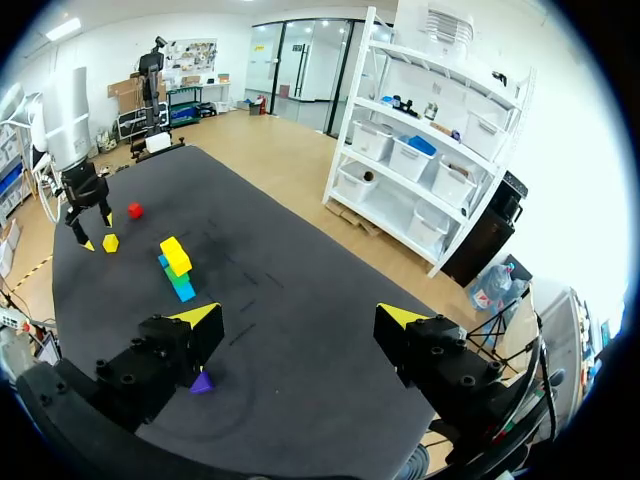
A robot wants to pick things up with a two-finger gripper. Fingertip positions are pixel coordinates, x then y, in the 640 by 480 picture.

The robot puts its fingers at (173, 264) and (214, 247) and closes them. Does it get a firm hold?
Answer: No

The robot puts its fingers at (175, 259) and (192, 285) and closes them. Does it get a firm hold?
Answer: No

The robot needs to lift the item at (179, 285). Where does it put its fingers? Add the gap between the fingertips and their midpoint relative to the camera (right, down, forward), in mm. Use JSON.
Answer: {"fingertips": [[160, 272], [193, 253]], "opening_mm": 72, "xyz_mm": [-224, 51, 315]}

